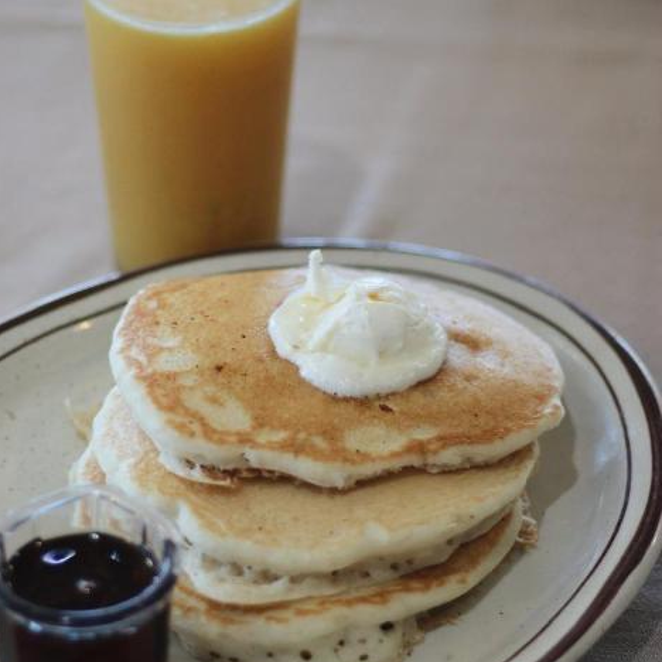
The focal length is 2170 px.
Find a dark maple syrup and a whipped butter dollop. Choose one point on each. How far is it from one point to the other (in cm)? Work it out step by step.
Dark maple syrup: pixel (81, 635), depth ≈ 52.5 cm
Whipped butter dollop: pixel (357, 333), depth ≈ 57.6 cm
Gap in the image plane ≈ 10.1 cm
Depth gap = 57.6 − 52.5 = 5.1 cm
Total distance = √(gap in the image plane² + depth gap²) = √(10.1² + 5.1²) = 11.3 cm
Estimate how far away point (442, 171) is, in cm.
78.7
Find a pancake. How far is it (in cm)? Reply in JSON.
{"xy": [300, 517], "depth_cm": 55.9}
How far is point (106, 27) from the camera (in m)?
0.693
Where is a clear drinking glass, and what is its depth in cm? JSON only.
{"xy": [190, 55], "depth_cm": 68.7}
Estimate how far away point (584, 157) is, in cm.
78.7
